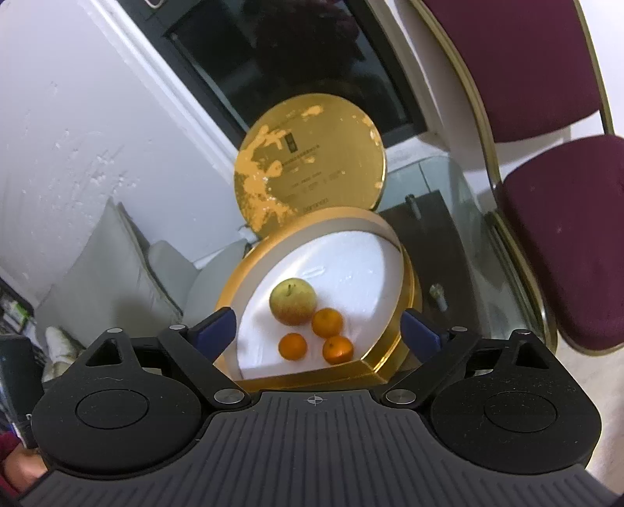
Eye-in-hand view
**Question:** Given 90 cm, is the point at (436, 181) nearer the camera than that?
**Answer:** yes

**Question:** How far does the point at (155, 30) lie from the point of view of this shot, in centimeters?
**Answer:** about 47.6 cm

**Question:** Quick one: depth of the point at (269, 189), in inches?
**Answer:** about 26.0 in

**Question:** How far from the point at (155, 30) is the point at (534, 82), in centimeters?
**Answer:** about 85.9 cm

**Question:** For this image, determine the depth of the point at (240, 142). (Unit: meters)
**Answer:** about 0.745 m

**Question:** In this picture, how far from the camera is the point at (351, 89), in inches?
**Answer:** about 25.6 in

